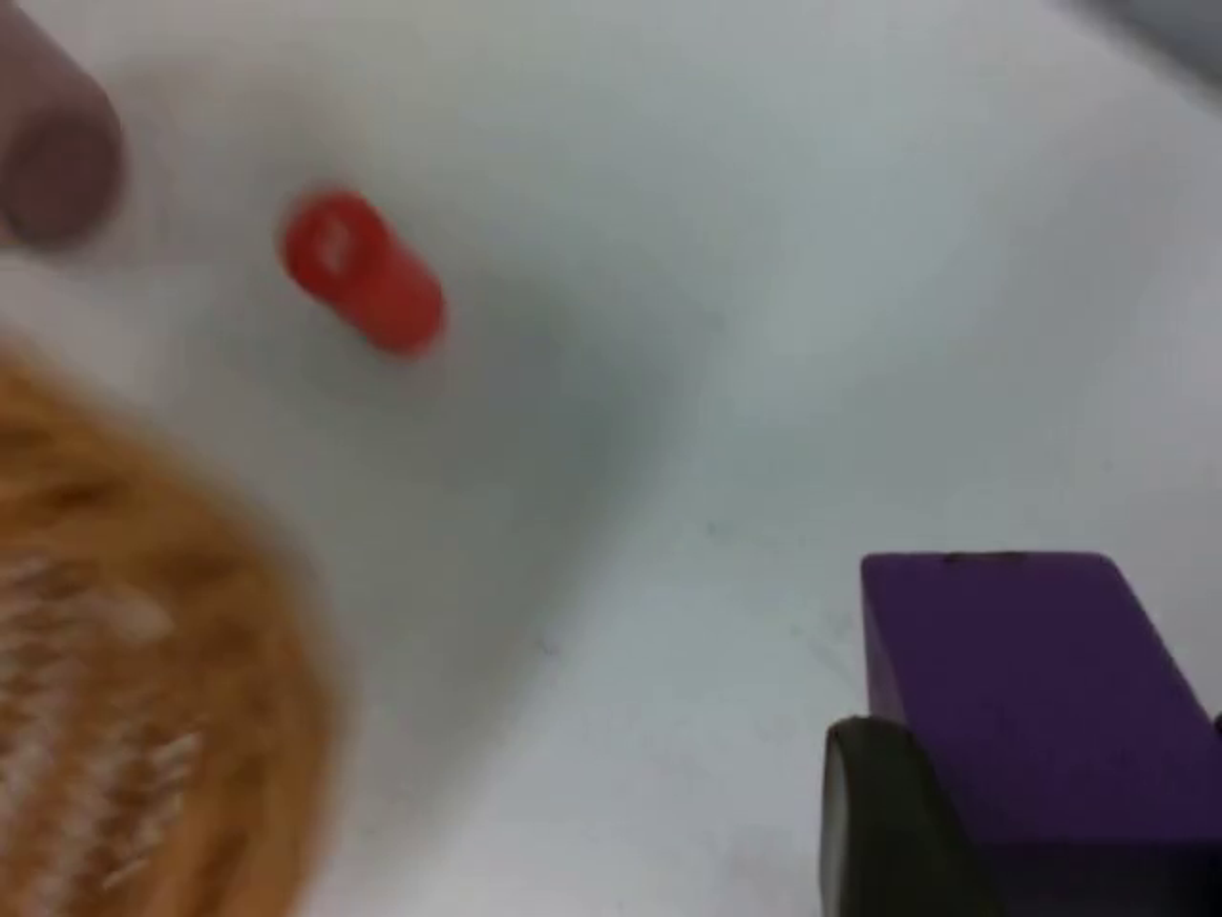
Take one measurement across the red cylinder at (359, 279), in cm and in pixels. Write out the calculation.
Actual size ≈ 2.7 cm
Edges: (333, 306), (398, 241)
Apparent size = sqrt((398 - 333)^2 + (306 - 241)^2) = 92 px
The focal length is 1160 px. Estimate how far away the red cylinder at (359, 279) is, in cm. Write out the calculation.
Depth = focal length * actual size / apparent size = 1160 * 2.7 / 92 = 34.0 cm
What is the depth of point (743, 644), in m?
0.375
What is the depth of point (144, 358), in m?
0.409
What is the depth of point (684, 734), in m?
0.371
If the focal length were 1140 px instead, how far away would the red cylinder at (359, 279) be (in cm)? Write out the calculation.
Depth = focal length * actual size / apparent size = 1140 * 2.7 / 92 = 33.5 cm
